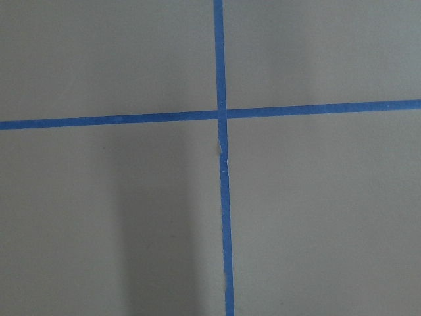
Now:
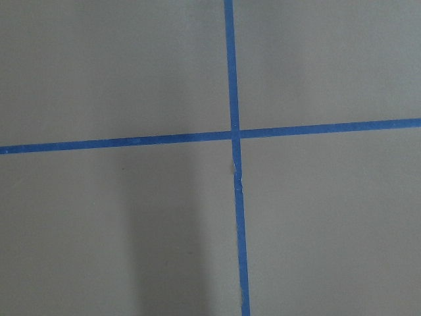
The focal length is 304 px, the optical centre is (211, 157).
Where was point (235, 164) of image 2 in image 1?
[221, 145]
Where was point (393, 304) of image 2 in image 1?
[381, 292]
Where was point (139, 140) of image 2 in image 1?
[121, 118]
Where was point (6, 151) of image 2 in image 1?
out of view
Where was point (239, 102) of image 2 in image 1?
[226, 80]
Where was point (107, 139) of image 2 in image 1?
[88, 116]
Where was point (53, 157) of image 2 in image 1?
[32, 135]
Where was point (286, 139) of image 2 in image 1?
[275, 120]
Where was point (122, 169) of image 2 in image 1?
[104, 148]
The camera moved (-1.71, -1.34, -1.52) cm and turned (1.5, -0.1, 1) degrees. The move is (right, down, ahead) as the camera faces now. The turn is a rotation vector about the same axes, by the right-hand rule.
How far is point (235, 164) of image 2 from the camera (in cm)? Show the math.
Match in image 1: (221, 145)
Lens distortion: small
Corrected for the turn = (221, 145) rotated by (-1.5, 0.1, -1) degrees = (221, 153)
Disparity in x = 221 - 235 = -14 px
Pixels from centre = 221 - 211 = 10 px
Depth = (focal length * move right - pixels from centre * move ahead) / disparity = (304 * (-1.71) - 10 * (-1.52)) / (-14) = (-519.84 - (-15.2)) / (-14) = -504.64 / (-14) = 36.0 cm
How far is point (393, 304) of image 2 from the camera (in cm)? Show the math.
Match in image 1: (381, 292)
Lens distortion: small
Corrected for the turn = (381, 292) rotated by (-1.5, 0.1, -1) degrees = (386, 299)
Disparity in x = 386 - 393 = -7 px, too small to triangulate
Depth by eye: about 36.5 cm
